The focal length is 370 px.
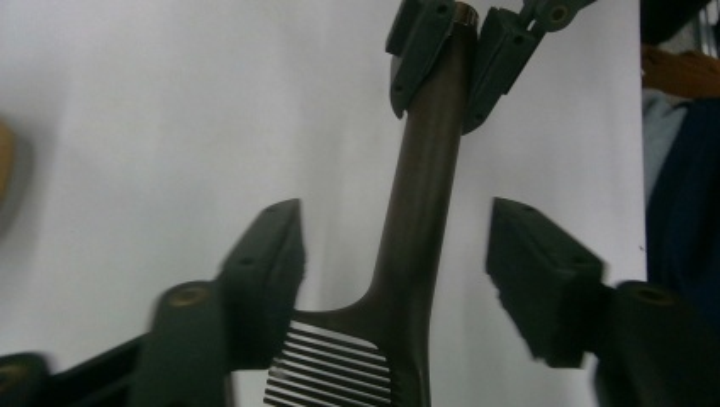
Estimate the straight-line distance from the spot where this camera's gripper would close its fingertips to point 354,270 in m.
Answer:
0.06

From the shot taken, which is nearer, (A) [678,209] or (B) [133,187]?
(B) [133,187]

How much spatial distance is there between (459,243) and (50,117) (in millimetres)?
199

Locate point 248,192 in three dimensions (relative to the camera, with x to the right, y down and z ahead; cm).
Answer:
(-5.2, -0.5, 17.1)

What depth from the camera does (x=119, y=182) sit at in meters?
0.17

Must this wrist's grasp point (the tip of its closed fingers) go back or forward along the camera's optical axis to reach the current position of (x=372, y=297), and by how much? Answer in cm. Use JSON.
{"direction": "back", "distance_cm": 2.3}

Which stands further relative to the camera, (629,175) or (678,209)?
(678,209)

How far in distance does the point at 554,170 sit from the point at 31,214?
246mm

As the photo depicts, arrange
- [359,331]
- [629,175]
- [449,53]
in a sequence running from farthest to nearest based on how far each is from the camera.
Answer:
[629,175] > [449,53] > [359,331]

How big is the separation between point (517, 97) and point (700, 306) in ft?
0.66

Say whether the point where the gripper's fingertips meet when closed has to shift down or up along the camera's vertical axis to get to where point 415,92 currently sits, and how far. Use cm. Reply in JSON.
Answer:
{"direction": "up", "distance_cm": 4.5}

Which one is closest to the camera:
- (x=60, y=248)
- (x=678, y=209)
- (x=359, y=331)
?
(x=359, y=331)

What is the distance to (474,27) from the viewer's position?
4.82 inches

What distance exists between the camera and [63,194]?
6.39 inches

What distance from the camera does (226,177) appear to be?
0.17 meters

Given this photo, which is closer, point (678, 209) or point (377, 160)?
point (377, 160)

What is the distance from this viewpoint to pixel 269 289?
70 mm

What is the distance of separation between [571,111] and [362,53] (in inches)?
4.54

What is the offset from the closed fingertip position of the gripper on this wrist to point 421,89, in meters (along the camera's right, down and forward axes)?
(0.011, -0.046, 0.009)

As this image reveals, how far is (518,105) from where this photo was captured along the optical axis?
0.19 m

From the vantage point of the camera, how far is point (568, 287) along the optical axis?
0.224 ft

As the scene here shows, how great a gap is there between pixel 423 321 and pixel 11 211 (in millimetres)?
182

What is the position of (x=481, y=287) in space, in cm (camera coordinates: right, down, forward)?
(5.7, 4.0, 17.5)

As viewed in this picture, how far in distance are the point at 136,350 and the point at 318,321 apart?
37 mm

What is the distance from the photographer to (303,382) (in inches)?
3.38

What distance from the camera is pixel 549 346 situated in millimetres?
73

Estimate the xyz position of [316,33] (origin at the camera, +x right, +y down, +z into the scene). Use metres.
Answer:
(-0.022, -0.088, 0.189)
